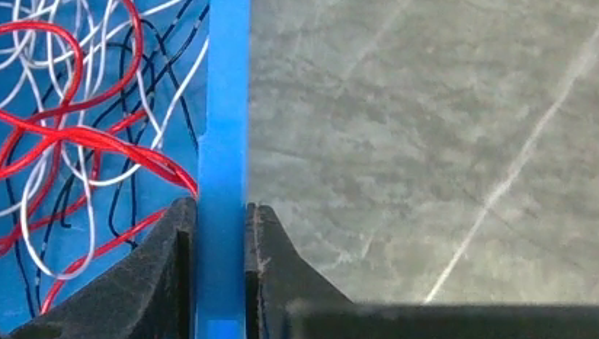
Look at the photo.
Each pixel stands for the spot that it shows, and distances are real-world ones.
1. What is the direct line distance between point <130, 179> and point <477, 291>?
14.5 cm
2. Any idea how far point <0, 271> is from point <77, 202>?
4.1 cm
3. What's the camera depth reading for point <477, 195>?
26.2 cm
4. What's the camera depth reading for point <585, 104>?
26.6 cm
5. What's the depth of point <130, 179> in this frame?
24.5 cm
6. From where this photo was taken, how far away is point <0, 271>?
24.2 cm
